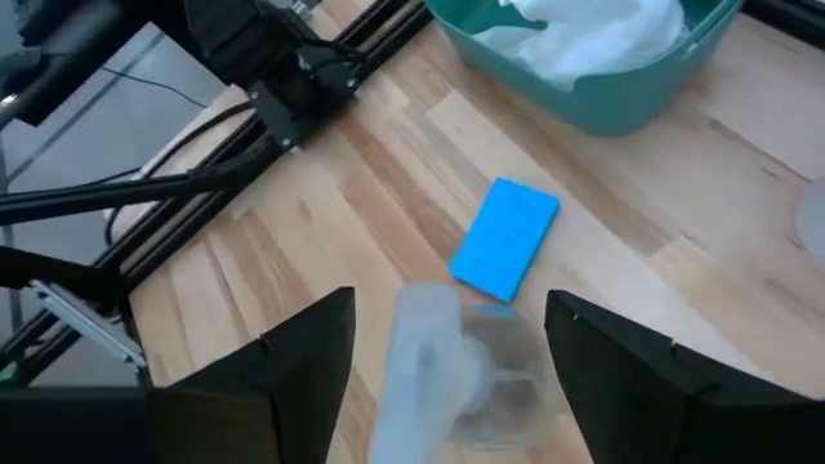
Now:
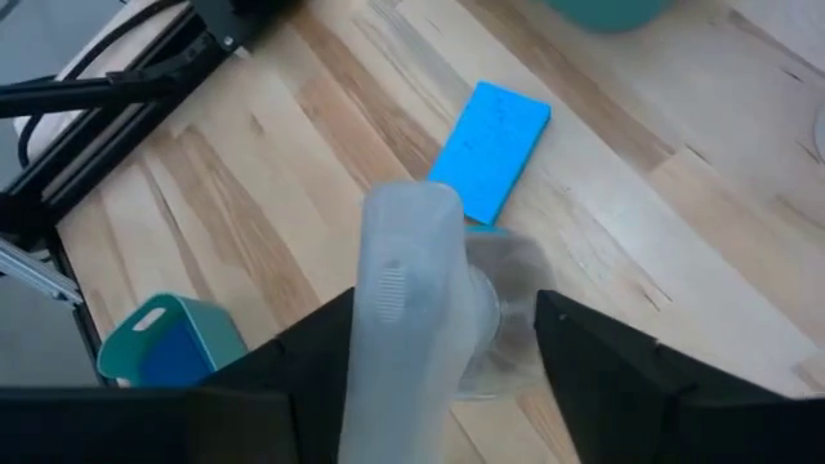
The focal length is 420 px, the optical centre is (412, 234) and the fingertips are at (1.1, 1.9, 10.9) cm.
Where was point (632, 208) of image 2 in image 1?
[635, 286]
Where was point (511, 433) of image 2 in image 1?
out of view
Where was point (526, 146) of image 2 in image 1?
[538, 233]
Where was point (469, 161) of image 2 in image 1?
[489, 246]
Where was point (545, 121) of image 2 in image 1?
[555, 212]
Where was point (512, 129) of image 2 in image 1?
[525, 218]
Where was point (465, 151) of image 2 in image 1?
[485, 237]
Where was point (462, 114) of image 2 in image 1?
[482, 204]
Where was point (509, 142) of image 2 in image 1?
[523, 229]
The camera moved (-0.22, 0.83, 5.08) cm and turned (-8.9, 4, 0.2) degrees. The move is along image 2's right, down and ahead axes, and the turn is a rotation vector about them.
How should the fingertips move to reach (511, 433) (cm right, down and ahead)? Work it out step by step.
In image 1: out of view, so can't triangulate
Depth by eye ≈ 30.5 cm
Right of the camera = (x - centre x) × depth / focal length = (511 - 412) × 30.5 / 420 = 7.2 cm
Down from the camera = (y - centre y) × depth / focal length = (433 - 234) × 30.5 / 420 = 14.5 cm
Offset = (right, down, depth) - fingertips = (7.2, 14.5, 30.5) - (1.1, 1.9, 10.9) = (6.1, 12.6, 19.6) cm
Between the fingers? no
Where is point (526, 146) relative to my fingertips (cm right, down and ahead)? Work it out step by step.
In image 1: (538, 233)
Lens distortion: small
With the camera's turn undone = (538, 233) rotated by (8.9, -4, -0.2) degrees = (508, 167)
Disparity in y = 167 - 146 = 21 px
Pixels from centre = 167 - 234 = -67 px
Depth = (focal length × move down - pixels from centre × move ahead) / disparity = (420 × 0.83 - (-67) × 5.08) / 21 = (348.6 - (-340.36)) / 21 = 688.96 / 21 = 32.8 cm
Right of the camera = (x - centre x) × depth / focal length = (526 - 412) × 32.8 / 420 = 8.9 cm
Down from the camera = (y - centre y) × depth / focal length = (146 - 234) × 32.8 / 420 = -6.9 cm
Offset = (right, down, depth) - fingertips = (8.9, -6.9, 32.8) - (1.1, 1.9, 10.9) = (7.8, -8.8, 21.9) cm
Between the fingers? no
